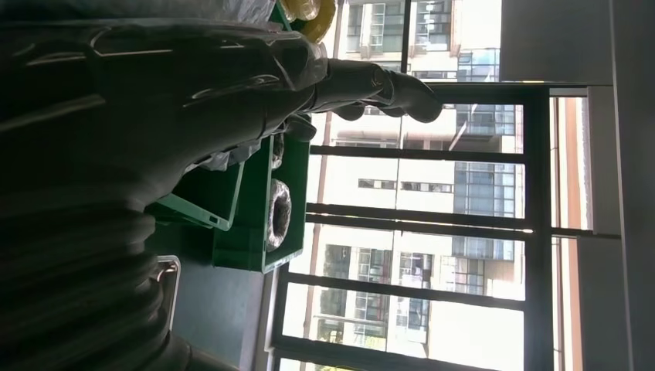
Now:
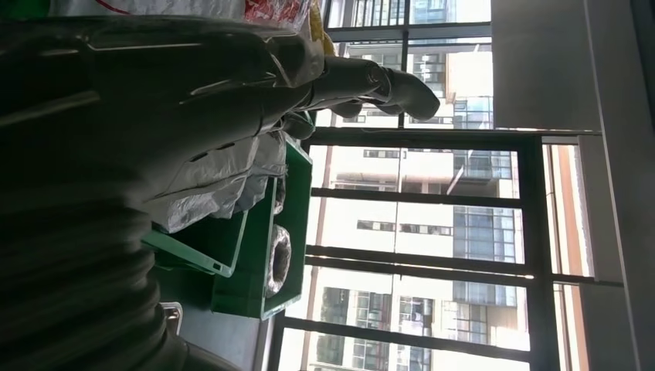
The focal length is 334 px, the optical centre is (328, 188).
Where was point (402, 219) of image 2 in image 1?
[403, 177]
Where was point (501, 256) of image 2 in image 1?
[501, 212]
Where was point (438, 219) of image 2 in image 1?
[439, 176]
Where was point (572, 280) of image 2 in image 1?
[570, 234]
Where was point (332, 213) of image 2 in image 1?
[333, 172]
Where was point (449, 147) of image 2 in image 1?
[453, 101]
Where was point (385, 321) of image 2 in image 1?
[385, 275]
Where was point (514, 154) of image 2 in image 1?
[518, 108]
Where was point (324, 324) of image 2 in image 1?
[326, 278]
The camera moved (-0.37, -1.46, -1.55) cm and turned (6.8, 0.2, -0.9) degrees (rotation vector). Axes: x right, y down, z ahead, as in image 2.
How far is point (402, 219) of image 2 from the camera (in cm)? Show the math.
In image 1: (403, 177)
Lens distortion: small
Corrected for the turn = (403, 177) rotated by (-6.8, -0.2, 0.9) degrees = (402, 218)
Shift in y = 218 - 219 = -1 px, too small to triangulate
Depth ≈ 239.0 cm
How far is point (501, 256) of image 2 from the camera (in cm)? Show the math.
In image 1: (501, 212)
Lens distortion: small
Corrected for the turn = (501, 212) rotated by (-6.8, -0.2, 0.9) degrees = (502, 255)
Shift in x = 502 - 501 = 1 px, too small to triangulate
Depth ≈ 219.4 cm
